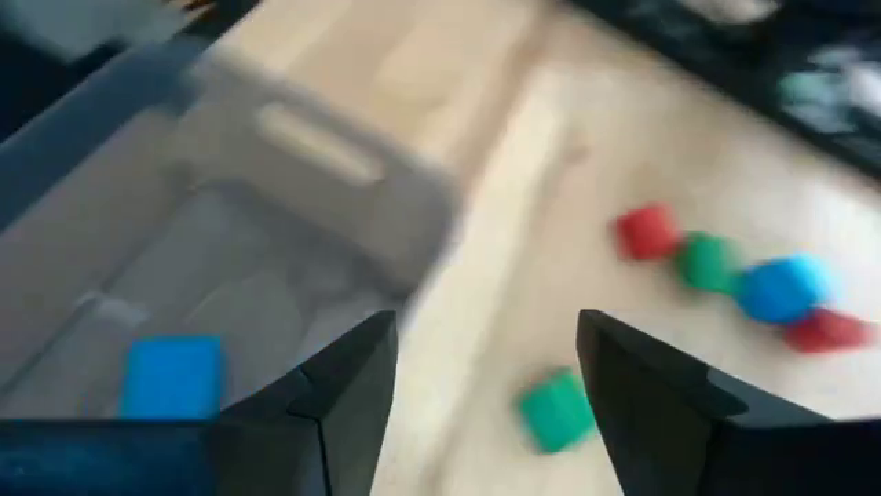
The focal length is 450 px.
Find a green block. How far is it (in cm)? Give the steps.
Location: (555, 407)
Opposite edges: (543, 383), (573, 444)
Apparent span = sqrt((573 - 543)^2 + (444 - 383)^2) = 68 px
Physical span: about 3.2 cm
Distance = focal length * physical span / apparent span = 450 * 3.2 / 68 = 21.2 cm
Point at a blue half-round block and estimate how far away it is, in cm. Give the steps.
Location: (785, 284)
Opposite edges: (775, 259), (790, 322)
Apparent span = sqrt((790 - 775)^2 + (322 - 259)^2) = 65 px
Physical span: about 4.1 cm
Distance = focal length * physical span / apparent span = 450 * 4.1 / 65 = 28.4 cm
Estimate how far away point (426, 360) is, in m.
0.226
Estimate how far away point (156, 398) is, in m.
0.165
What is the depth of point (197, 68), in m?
0.255
